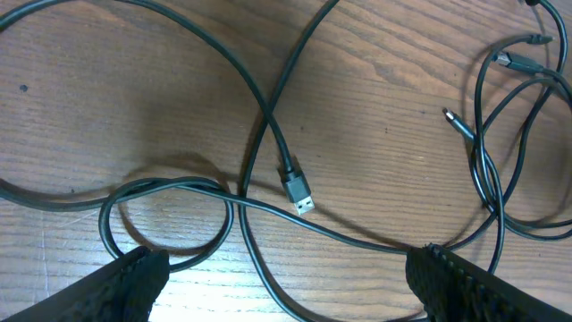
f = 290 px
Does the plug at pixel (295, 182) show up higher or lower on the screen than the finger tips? higher
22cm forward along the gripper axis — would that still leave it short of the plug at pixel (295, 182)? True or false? false
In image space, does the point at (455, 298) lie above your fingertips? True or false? false
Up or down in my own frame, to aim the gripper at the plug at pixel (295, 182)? down
